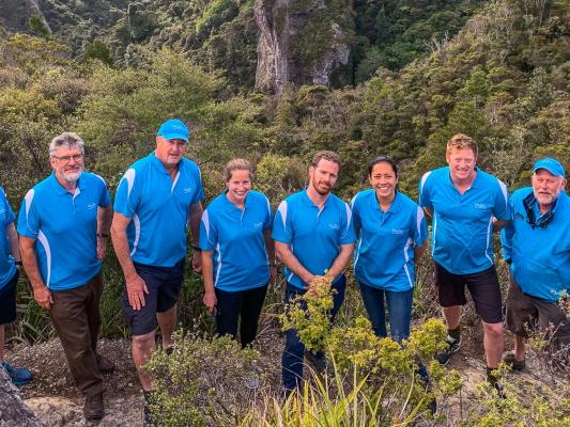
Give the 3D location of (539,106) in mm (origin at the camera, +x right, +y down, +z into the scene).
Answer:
(11556, -4893, 25129)

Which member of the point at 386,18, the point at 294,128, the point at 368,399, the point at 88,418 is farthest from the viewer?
the point at 386,18

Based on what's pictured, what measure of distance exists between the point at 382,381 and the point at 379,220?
3.66ft

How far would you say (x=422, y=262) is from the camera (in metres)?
5.00

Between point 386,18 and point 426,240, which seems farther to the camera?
point 386,18

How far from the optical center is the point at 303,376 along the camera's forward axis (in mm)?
3422

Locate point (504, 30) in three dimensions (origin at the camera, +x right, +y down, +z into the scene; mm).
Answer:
(14393, -12077, 36214)

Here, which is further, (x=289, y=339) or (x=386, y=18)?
(x=386, y=18)

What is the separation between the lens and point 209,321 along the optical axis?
13.8 feet

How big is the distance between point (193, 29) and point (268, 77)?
1739cm

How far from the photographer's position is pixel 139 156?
18693 millimetres

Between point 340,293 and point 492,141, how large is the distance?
17610mm

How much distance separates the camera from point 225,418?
2.45m

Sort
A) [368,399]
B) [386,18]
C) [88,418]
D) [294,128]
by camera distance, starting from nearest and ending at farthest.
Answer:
1. [368,399]
2. [88,418]
3. [294,128]
4. [386,18]

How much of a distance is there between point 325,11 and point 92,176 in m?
62.1

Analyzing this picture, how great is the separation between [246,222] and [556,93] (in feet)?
83.9

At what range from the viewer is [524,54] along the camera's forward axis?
3337 centimetres

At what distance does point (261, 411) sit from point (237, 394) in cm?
15

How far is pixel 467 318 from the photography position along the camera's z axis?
478 cm

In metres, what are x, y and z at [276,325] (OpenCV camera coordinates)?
(-0.07, 0.91, 4.39)

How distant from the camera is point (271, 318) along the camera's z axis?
4.40 meters

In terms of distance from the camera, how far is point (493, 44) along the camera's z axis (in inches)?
1405
